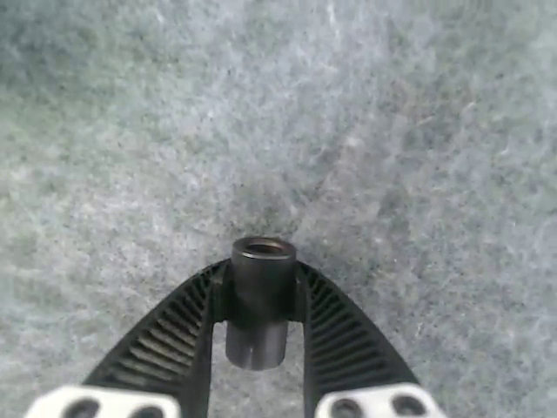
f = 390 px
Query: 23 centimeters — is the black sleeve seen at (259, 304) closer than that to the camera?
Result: Yep
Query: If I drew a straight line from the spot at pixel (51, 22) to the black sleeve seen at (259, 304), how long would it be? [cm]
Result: 9.6 centimeters
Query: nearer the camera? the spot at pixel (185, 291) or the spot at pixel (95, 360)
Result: The spot at pixel (185, 291)
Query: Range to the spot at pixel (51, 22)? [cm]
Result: 10.7 centimeters
